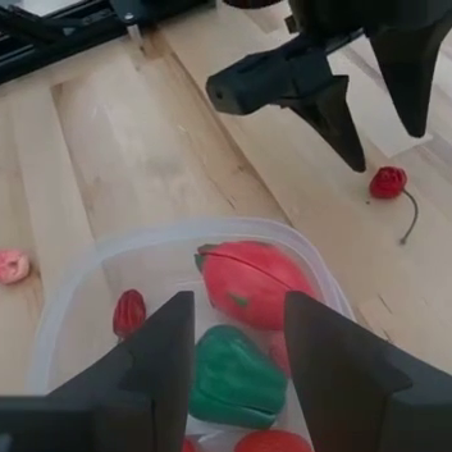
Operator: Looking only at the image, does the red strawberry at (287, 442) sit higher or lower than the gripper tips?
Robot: lower
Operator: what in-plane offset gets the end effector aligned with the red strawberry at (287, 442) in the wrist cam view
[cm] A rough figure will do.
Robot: right by 3 centimeters; down by 10 centimeters
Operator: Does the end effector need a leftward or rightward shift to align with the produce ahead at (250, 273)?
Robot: right
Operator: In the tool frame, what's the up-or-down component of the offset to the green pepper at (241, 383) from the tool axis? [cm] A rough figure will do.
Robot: down by 8 centimeters
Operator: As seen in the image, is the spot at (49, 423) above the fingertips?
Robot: no
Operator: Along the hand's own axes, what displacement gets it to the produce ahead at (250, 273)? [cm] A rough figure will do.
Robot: right by 1 centimeter; down by 4 centimeters; forward by 11 centimeters
